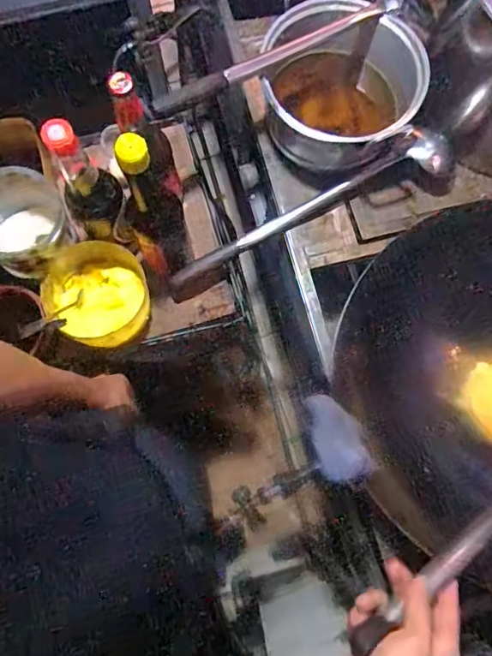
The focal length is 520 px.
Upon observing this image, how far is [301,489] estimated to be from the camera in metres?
0.783

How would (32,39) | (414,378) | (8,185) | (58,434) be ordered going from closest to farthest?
1. (58,434)
2. (8,185)
3. (414,378)
4. (32,39)

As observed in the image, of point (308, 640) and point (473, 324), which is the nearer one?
point (473, 324)

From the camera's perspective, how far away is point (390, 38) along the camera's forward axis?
0.731 meters

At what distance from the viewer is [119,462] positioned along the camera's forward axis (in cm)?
64.8

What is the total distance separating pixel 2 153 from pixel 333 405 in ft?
2.029

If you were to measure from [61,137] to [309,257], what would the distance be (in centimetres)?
36.9

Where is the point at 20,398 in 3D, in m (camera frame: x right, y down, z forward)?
(-0.254, 0.080, 0.580)

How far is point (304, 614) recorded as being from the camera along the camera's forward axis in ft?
3.063

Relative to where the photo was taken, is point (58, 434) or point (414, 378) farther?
point (414, 378)

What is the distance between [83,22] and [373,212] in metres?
0.730

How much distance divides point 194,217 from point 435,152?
36.5 cm

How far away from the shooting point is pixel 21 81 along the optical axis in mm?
1099

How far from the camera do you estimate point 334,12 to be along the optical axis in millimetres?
696

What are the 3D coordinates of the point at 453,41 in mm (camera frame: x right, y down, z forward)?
(274, -379, 681)

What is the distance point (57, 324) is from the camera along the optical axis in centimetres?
66.0

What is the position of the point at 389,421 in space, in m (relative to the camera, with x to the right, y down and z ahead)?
(0.212, 0.139, 0.761)

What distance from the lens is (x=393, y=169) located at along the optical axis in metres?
0.736

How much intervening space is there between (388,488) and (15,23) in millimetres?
1091

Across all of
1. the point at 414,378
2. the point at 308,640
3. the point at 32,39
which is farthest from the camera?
the point at 32,39

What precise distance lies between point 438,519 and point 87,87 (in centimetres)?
108.7

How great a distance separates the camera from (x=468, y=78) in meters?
0.709

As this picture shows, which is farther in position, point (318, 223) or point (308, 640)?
point (308, 640)
